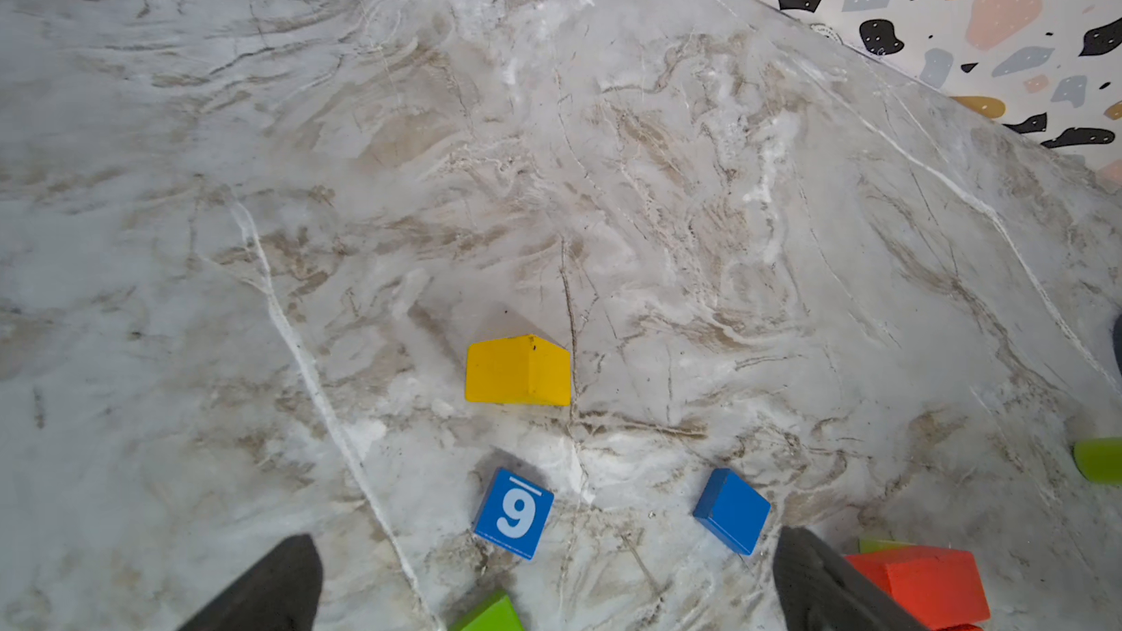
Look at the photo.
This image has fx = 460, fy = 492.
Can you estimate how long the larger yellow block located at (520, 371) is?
5.6 cm
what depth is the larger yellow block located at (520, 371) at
23.0 cm
